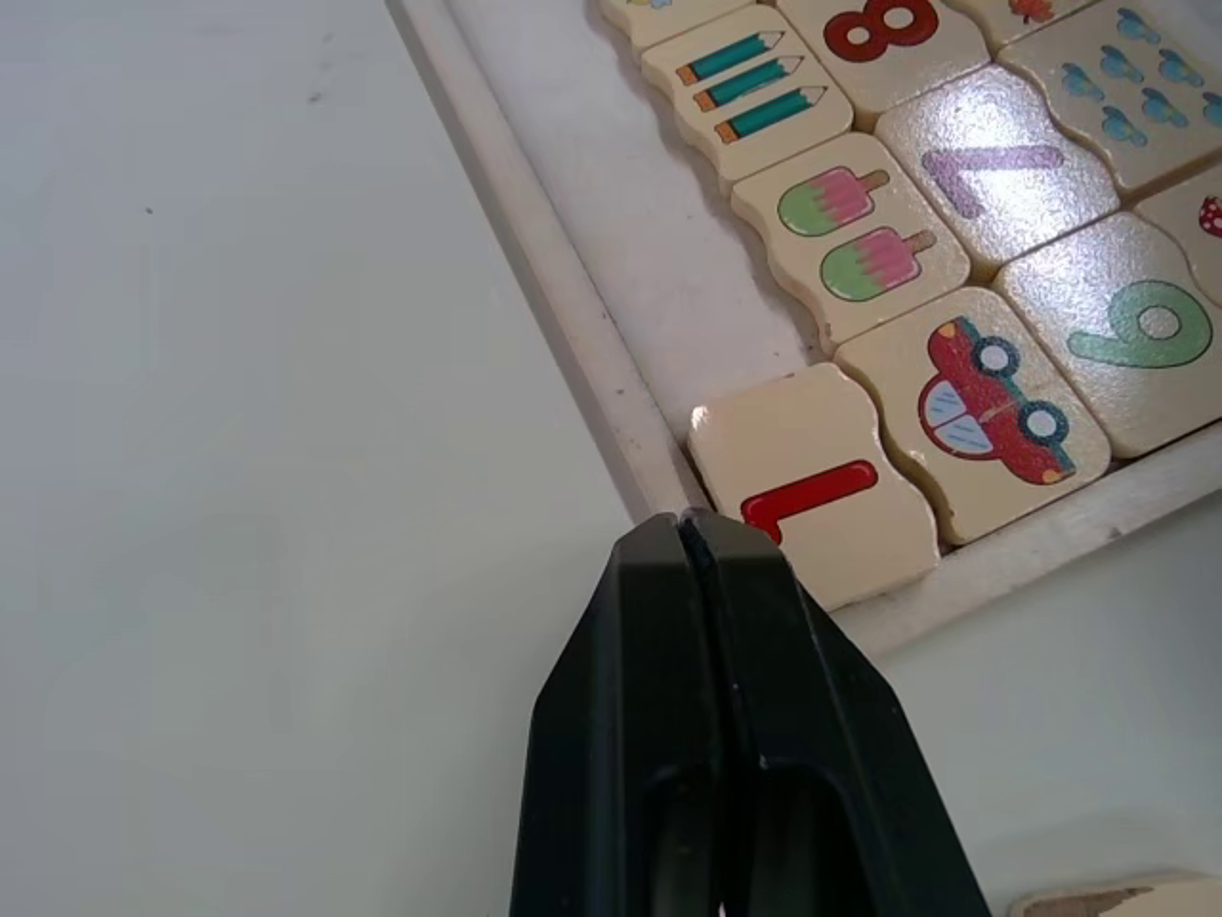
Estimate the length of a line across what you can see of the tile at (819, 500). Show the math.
Physical size ≈ 3.6 cm
Endpoints: (758, 388), (871, 595)
Size in pixels = √((871 − 758)² + (595 − 388)²) = 236 px
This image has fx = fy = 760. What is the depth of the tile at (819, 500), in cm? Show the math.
Depth = focal length × physical size ÷ size in pixels = 760 × 3.6 ÷ 236 = 11.6 cm
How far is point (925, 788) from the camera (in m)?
0.06
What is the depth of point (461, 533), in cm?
12.1
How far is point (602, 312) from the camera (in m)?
0.13
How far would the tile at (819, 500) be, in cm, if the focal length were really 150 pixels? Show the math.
Depth = focal length × physical size ÷ size in pixels = 150 × 3.6 ÷ 236 = 2.3 cm
